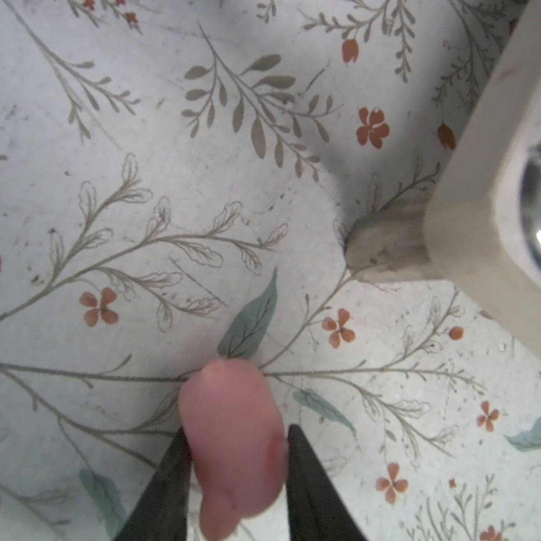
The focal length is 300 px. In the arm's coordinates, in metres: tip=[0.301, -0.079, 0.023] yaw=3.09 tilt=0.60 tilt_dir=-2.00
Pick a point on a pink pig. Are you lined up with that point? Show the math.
Pink pig: at (227, 406)
Where the gripper would land if lowered vertically: (235, 446)
Offset right in the picture: about -0.005 m
Offset up in the picture: about 0.015 m
Picture right, in the arm's axes = (cos(yaw), sin(yaw)) = (cos(3.09), sin(3.09)) = (-0.999, 0.052)
Picture up, in the arm's axes = (-sin(yaw), cos(yaw)) = (-0.052, -0.999)
Move = offset right * picture right + offset up * picture up = -0.005 * (-0.999, 0.052) + 0.015 * (-0.052, -0.999) = (0.004, -0.015) m
Goal = tip + move = (0.301, -0.079) + (0.004, -0.015) = (0.305, -0.094) m
Length of the move = sqrt(0.004^2 + (-0.015)^2) = 0.016 m
Lined up (within 0.02 m)? 0.016 < 0.02, so yes
